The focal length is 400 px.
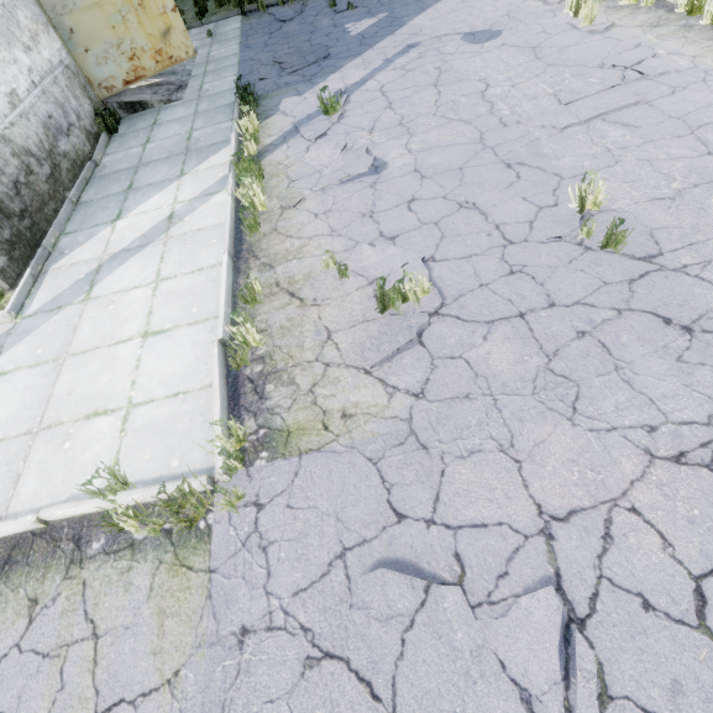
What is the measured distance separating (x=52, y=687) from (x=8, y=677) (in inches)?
15.2

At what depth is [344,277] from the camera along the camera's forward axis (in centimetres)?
465

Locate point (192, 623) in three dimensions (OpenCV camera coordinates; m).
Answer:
(-1.14, 1.85, 2.74)

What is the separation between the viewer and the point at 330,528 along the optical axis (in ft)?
9.68

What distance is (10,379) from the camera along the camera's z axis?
15.3 feet

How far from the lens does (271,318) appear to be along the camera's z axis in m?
4.34

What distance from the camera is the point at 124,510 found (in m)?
3.22

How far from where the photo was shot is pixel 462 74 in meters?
7.59

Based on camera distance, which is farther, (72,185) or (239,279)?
(72,185)

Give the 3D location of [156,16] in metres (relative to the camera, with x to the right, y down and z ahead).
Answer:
(-4.82, -8.19, 9.64)

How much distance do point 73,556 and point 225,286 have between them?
2.99 meters

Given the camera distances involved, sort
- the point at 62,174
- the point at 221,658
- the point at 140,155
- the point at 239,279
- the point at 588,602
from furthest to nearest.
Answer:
the point at 140,155
the point at 62,174
the point at 239,279
the point at 221,658
the point at 588,602

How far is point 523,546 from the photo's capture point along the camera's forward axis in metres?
2.64

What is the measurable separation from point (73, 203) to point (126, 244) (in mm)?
2234

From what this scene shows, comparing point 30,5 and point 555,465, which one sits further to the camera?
point 30,5

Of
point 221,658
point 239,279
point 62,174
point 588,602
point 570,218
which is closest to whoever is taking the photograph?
point 588,602

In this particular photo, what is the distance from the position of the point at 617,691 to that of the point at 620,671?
99mm

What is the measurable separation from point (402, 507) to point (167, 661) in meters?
1.87

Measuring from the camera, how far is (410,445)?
3227 mm

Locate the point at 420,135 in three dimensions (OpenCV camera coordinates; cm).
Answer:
(104, -358, 643)

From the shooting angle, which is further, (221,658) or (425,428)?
(425,428)

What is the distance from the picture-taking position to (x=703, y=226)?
160 inches

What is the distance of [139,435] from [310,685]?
8.59 ft
